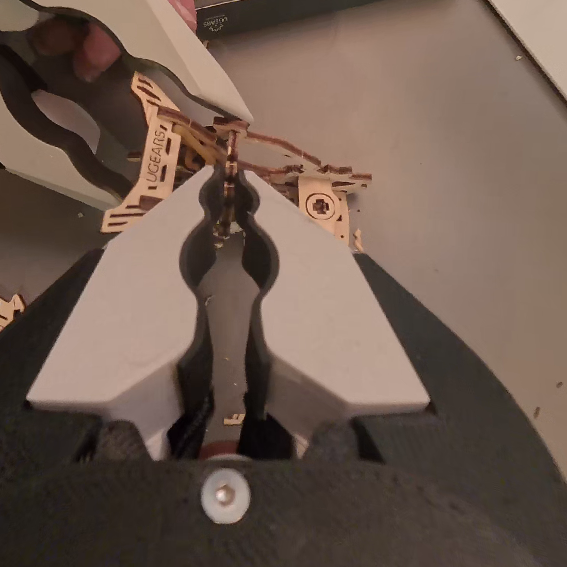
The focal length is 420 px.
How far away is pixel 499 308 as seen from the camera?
0.20 metres

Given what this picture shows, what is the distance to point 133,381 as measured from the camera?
0.07 metres

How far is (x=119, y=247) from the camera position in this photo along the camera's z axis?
3.53 inches

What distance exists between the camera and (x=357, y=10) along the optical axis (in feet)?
0.70

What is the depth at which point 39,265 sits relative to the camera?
0.609 ft

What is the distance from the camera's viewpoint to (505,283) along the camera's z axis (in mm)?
198

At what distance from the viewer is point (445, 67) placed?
212mm

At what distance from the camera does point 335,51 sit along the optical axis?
0.21 metres

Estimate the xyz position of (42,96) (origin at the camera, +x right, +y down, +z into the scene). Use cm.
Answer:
(-10.2, -7.9, 15.3)

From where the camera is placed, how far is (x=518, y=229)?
0.20 m
